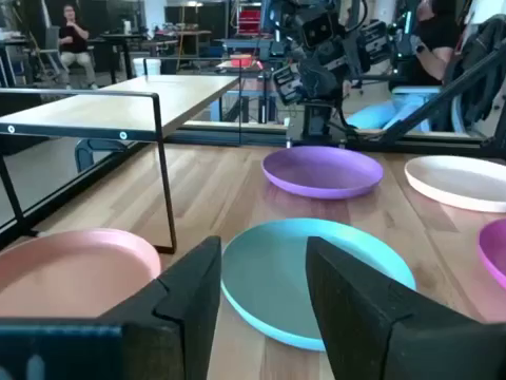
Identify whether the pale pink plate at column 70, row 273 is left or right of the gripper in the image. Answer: Left.
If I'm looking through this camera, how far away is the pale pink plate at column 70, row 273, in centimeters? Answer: It's 36.2 cm away.
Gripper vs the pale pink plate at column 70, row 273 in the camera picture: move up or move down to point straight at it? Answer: Move down in the image.
